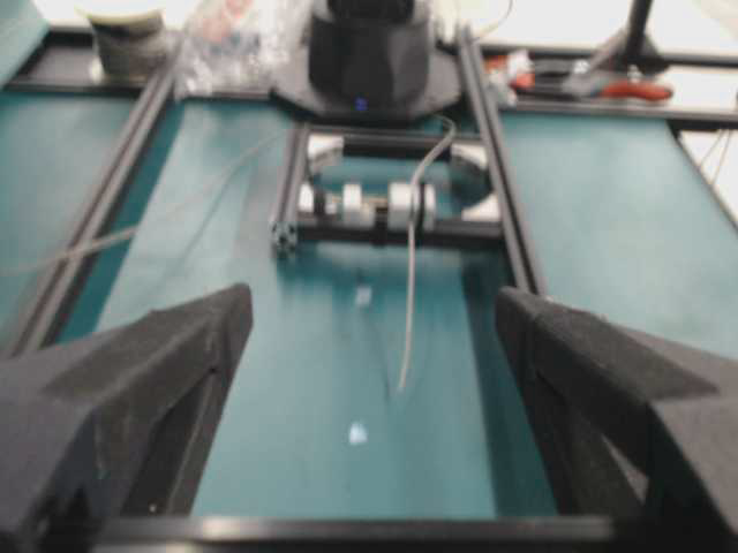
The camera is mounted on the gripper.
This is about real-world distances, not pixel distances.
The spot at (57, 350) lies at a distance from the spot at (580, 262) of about 48.3 cm.
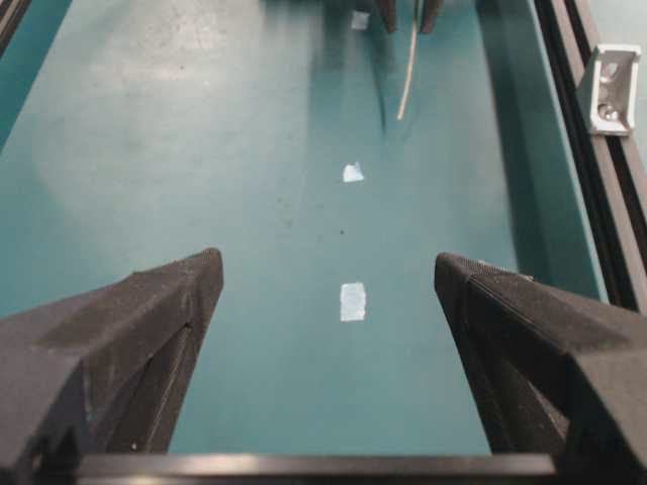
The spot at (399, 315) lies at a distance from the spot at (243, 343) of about 6.2 cm.
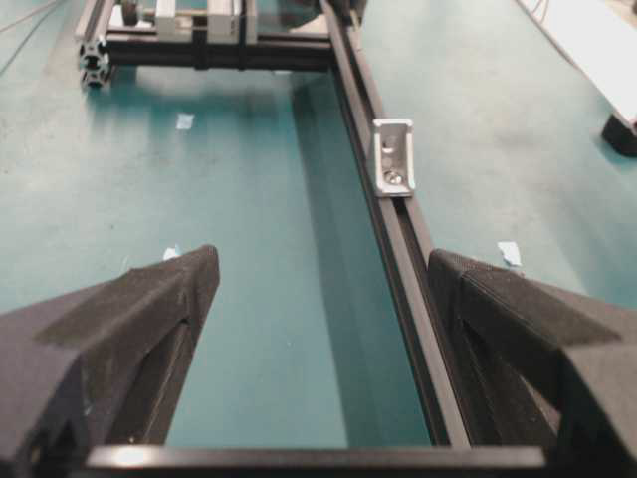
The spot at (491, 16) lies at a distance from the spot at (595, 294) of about 34.6 cm.
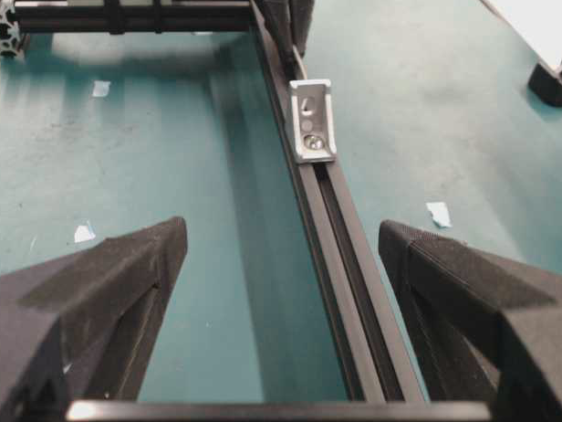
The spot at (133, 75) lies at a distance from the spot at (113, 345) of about 26.5 cm.
